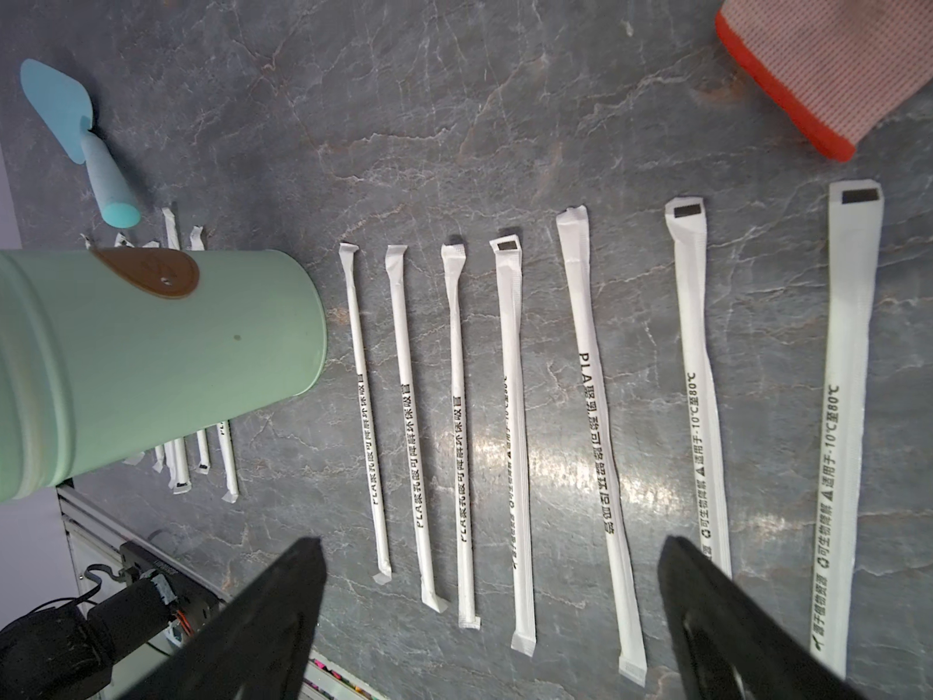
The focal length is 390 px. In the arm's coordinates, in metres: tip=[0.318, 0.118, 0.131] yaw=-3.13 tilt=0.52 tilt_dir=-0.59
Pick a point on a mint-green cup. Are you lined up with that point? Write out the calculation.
Mint-green cup: at (74, 368)
Going straight down, the gripper lands at: (587, 412)
Error right in the picture ≈ -0.192 m
Error up in the picture ≈ 0.025 m
Picture right, in the arm's axes = (cos(yaw), sin(yaw)) = (cos(-3.13), sin(-3.13)) = (-1.000, -0.012)
Picture up, in the arm's axes = (-sin(yaw), cos(yaw)) = (0.012, -1.000)
Move = error right · picture right + error up · picture up = -0.192 · (-1.000, -0.012) + 0.025 · (0.012, -1.000) = (0.192, -0.023) m
Target = tip + move = (0.318, 0.118) + (0.192, -0.023) = (0.510, 0.095) m
Distance to move = √(0.192² + (-0.023)²) = 0.193 m
Lined up (within 0.02 m)? 0.193 ≥ 0.02, so no
